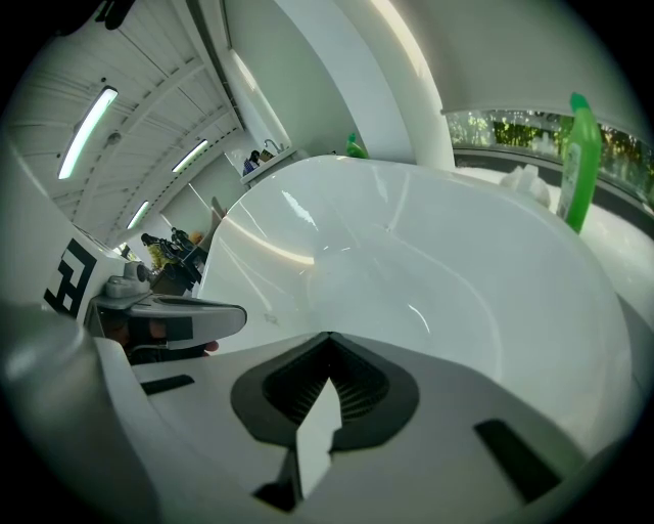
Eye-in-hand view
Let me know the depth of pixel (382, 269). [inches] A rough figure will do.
23 inches

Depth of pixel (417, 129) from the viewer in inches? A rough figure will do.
11 inches

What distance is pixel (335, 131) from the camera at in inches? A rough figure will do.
30 inches

